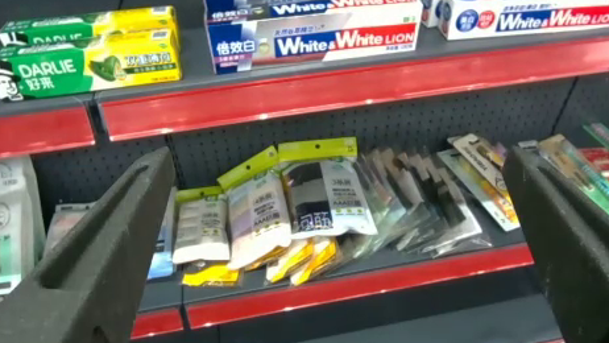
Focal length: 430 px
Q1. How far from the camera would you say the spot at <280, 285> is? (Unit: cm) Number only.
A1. 75.7

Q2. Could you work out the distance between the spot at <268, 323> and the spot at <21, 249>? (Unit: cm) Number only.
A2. 59.4

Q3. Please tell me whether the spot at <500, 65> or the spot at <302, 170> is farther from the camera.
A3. spot at <302, 170>

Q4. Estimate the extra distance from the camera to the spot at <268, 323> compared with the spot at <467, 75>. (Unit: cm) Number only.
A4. 59.4

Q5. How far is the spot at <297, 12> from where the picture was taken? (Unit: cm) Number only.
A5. 45.4

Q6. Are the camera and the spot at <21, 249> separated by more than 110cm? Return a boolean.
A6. false

